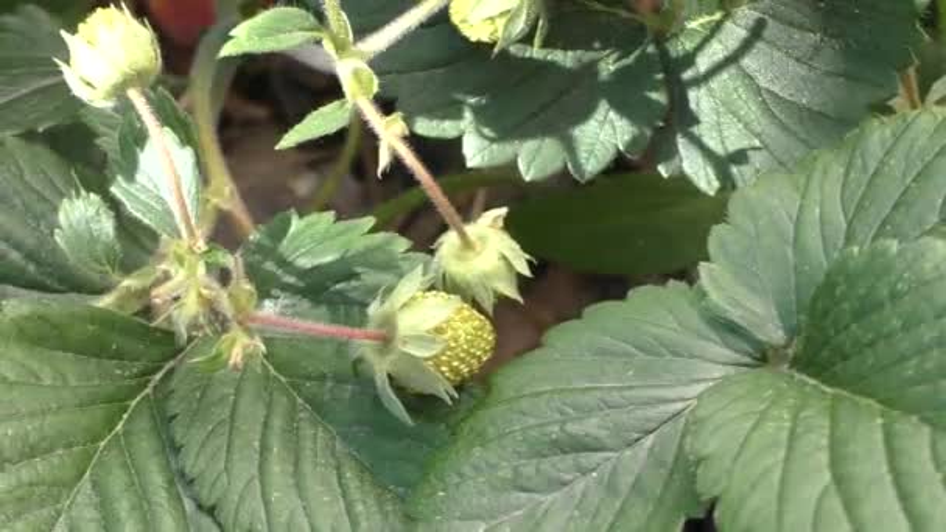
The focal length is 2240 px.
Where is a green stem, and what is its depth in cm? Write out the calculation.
Position in the image: (207, 136)
Endpoints: (210, 30), (245, 237)
Size in pixels = sqrt((245 - 210)**2 + (237 - 30)**2) = 210 px
Actual size ~ 3.6 cm
Distance from the camera = focal length * actual size / size in pixels = 2240 * 3.6 / 210 = 38.4 cm
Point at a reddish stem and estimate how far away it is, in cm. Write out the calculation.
Position in the image: (316, 329)
Endpoints: (246, 319), (386, 338)
Size in pixels = sqrt((386 - 246)**2 + (338 - 319)**2) = 141 px
Actual size ~ 1.9 cm
Distance from the camera = focal length * actual size / size in pixels = 2240 * 1.9 / 141 = 30.2 cm
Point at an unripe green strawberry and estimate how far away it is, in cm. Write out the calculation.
Position in the image: (423, 343)
Endpoints: (378, 395), (462, 302)
Size in pixels = sqrt((462 - 378)**2 + (395 - 302)**2) = 125 px
Actual size ~ 1.7 cm
Distance from the camera = focal length * actual size / size in pixels = 2240 * 1.7 / 125 = 30.5 cm
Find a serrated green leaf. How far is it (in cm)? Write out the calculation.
Position in the image: (327, 413)
Endpoints: (175, 400), (448, 434)
Size in pixels = sqrt((448 - 175)**2 + (434 - 400)**2) = 275 px
Actual size ~ 3.9 cm
Distance from the camera = focal length * actual size / size in pixels = 2240 * 3.9 / 275 = 31.8 cm
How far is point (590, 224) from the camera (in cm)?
40.2
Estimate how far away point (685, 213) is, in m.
0.388
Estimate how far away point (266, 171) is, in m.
0.464
